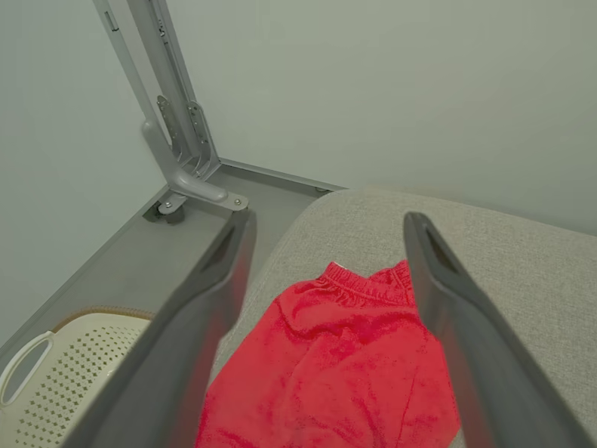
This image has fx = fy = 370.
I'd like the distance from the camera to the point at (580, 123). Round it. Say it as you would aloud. Fifty-three centimetres.
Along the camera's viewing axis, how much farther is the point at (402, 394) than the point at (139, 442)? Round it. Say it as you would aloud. Twenty centimetres.
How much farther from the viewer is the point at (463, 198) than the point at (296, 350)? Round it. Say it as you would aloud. Forty-four centimetres.
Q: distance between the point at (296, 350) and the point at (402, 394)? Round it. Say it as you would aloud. Nine centimetres.
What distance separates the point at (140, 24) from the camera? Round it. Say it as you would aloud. Seventy-five centimetres.
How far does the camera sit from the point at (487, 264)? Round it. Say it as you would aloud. Thirty-four centimetres.
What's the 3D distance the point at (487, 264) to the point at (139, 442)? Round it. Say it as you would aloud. Thirty-five centimetres.
